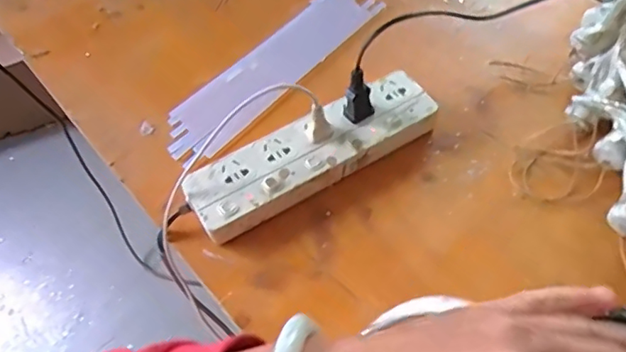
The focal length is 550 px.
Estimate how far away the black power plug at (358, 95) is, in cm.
51.3
